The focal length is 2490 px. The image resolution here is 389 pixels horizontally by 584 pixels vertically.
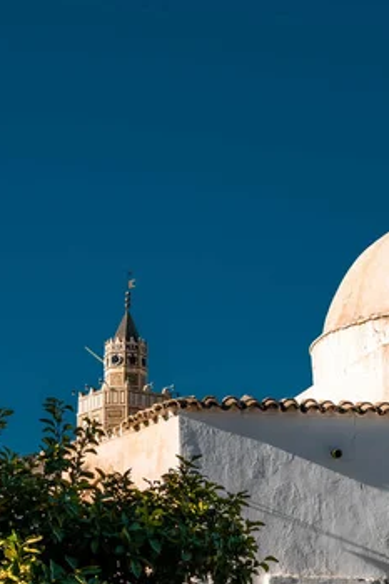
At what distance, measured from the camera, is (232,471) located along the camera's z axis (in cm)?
3144

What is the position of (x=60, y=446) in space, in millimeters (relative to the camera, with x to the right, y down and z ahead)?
(-868, 1004, 16227)

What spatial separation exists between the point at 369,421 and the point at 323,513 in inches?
62.8

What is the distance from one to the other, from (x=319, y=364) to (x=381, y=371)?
484 cm

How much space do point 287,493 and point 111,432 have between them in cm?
430

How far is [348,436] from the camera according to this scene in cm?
3259

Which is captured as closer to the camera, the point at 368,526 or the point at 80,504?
the point at 80,504

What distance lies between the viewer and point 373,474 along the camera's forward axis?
32619mm

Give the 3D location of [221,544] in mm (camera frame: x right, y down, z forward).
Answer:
(173, 1638, 16160)

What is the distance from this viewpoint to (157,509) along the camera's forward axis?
16037mm

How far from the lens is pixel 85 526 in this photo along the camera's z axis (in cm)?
1545

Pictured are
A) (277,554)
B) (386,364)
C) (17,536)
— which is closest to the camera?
(17,536)

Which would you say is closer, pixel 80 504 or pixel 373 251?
pixel 80 504

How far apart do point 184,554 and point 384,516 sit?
55.4ft

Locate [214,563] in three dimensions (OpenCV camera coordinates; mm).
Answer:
(129, 1752, 16114)

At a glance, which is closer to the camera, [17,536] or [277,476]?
[17,536]

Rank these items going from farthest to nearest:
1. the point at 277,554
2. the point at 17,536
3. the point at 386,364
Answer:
the point at 386,364, the point at 277,554, the point at 17,536

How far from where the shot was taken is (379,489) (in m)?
32.6

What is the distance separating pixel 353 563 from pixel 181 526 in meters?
16.2

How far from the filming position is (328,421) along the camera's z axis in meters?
32.5

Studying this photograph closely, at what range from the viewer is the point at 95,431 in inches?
678

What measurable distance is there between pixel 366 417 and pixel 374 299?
7.80 metres

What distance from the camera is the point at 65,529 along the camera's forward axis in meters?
15.4
